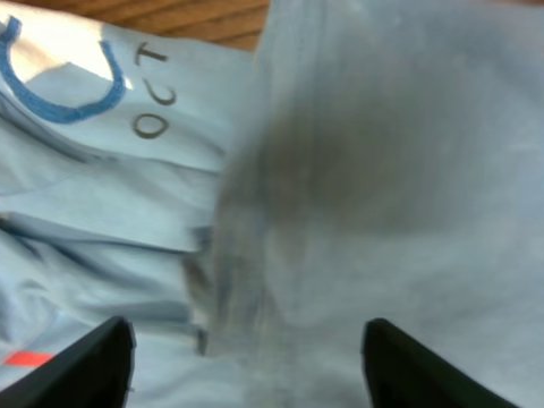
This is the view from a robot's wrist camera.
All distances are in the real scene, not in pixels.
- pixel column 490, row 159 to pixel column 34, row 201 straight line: 0.184m.
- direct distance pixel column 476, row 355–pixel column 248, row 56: 0.151m.
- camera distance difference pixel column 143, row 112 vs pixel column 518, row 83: 0.025m.
